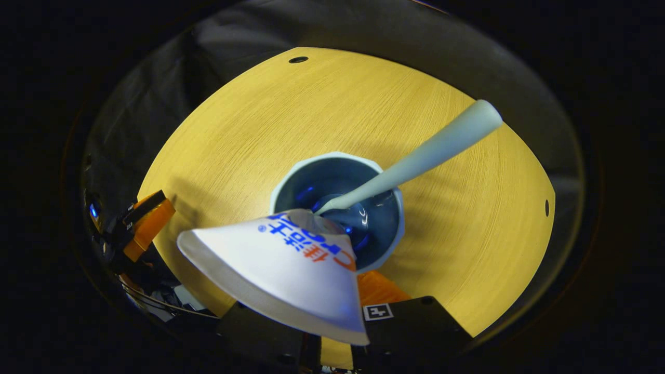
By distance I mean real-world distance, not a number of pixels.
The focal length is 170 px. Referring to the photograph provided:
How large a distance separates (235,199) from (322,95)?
7.67 inches

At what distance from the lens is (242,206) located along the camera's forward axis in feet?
0.54

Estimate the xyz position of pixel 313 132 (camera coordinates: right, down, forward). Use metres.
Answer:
(-0.023, -0.078, 0.182)

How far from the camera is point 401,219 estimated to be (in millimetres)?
90

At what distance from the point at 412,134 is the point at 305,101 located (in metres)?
0.15

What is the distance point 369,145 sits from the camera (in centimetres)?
17.4

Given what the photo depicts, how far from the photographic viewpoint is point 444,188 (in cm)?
15.9

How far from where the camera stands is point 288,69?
229 millimetres

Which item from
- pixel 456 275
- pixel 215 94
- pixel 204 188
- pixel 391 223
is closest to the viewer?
pixel 391 223

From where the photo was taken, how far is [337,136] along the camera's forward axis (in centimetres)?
17.9

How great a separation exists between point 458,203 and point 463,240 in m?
0.05

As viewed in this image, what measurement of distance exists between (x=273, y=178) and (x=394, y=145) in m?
0.14

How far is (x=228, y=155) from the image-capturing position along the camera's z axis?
181mm

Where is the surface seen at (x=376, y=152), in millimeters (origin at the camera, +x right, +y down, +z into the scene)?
(48, -48, 172)

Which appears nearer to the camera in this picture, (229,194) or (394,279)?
(394,279)

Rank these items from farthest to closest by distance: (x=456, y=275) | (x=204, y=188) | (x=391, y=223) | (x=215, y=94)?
(x=215, y=94) > (x=204, y=188) > (x=456, y=275) > (x=391, y=223)

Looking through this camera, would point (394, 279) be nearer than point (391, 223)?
No

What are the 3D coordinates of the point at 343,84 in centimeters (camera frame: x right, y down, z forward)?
(1.6, -18.8, 20.6)

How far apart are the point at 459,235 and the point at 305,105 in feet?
0.89

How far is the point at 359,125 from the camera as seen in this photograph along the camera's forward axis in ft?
0.60

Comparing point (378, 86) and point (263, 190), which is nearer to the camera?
point (263, 190)

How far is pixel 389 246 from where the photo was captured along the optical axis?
89 millimetres

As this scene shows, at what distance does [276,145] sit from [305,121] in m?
0.05
